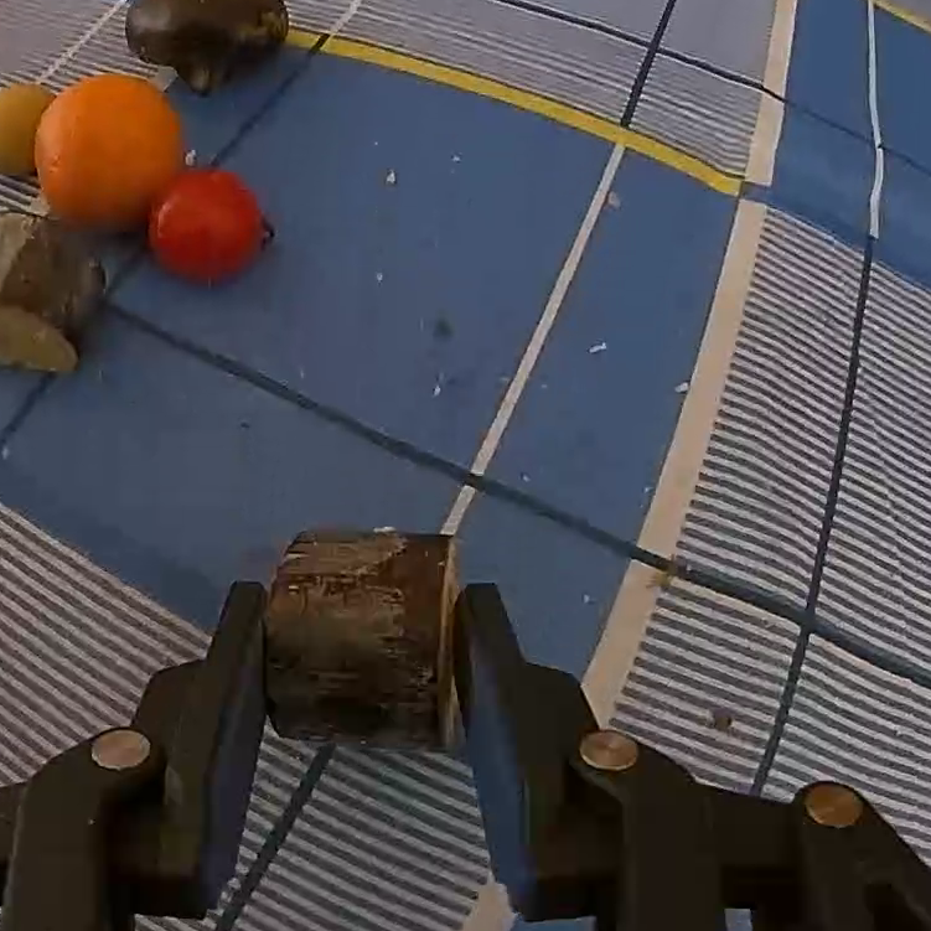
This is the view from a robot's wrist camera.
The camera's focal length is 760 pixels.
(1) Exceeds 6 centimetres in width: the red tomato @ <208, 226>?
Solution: No.
